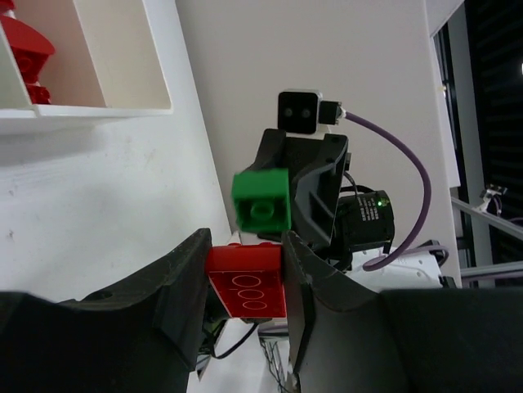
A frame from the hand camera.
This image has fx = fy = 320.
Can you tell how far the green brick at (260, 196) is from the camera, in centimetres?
17.7
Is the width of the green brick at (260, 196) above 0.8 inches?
yes
